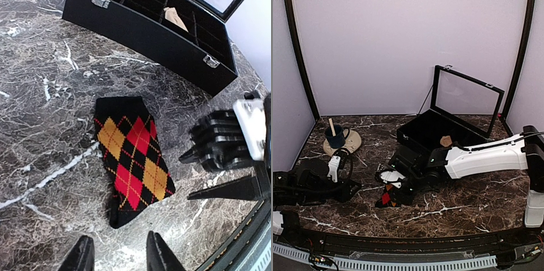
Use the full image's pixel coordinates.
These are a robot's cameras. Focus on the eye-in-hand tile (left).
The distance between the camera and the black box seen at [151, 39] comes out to 0.34 metres.
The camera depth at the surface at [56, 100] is 0.26 metres.
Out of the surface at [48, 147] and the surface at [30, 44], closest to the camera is the surface at [48, 147].
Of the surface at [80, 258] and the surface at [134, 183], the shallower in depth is the surface at [80, 258].
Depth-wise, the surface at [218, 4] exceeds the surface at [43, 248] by 0.30 metres.
